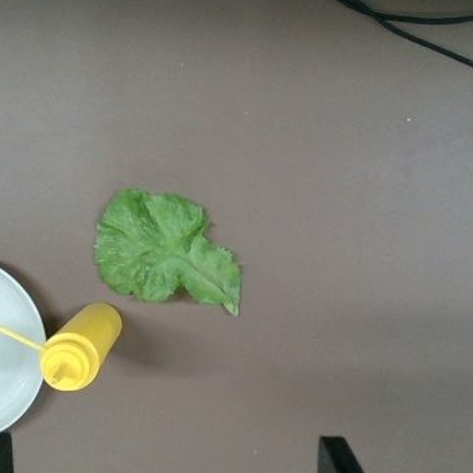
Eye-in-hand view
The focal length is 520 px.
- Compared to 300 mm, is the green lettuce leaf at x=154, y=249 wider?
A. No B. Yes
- A.
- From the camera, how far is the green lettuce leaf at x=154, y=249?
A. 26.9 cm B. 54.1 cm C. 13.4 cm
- B.
